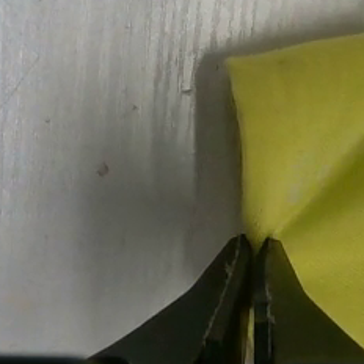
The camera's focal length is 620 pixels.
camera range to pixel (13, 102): 5.8in
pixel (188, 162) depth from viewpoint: 6.2in
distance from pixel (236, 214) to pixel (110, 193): 1.3in
